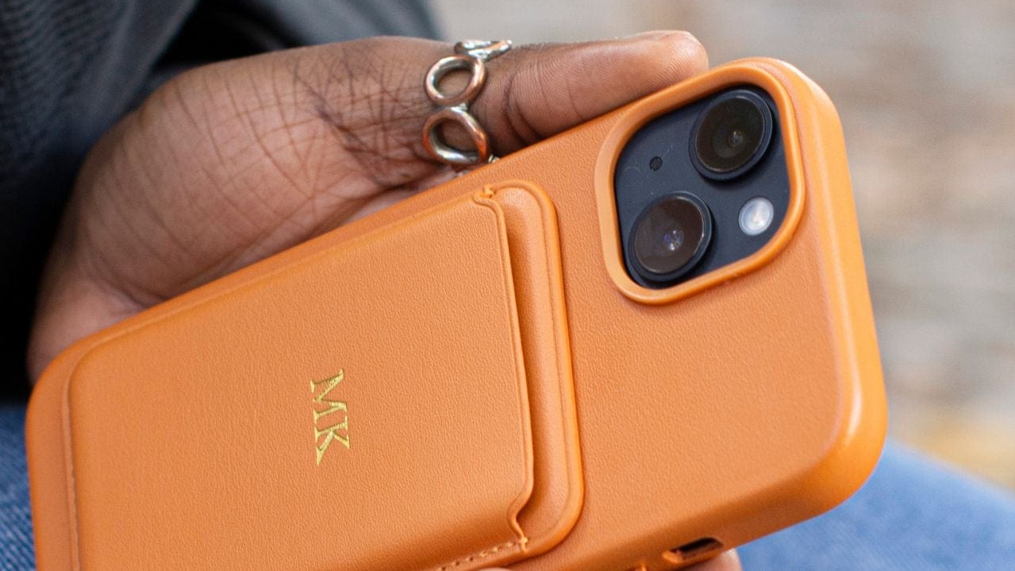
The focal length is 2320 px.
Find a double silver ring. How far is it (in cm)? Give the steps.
Pixel: (459, 104)
Edges: (449, 166), (470, 40)
Size in the image = √((470 - 449)² + (166 - 40)²) = 128 px
Real size ≈ 2.2 cm
Depth = focal length × real size / size in the image = 2320 × 2.2 / 128 = 39.9 cm
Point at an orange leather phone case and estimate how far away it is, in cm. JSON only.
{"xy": [435, 422], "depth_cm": 37.0}
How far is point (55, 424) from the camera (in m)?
0.401
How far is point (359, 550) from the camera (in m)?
0.368
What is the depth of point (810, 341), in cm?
34.8
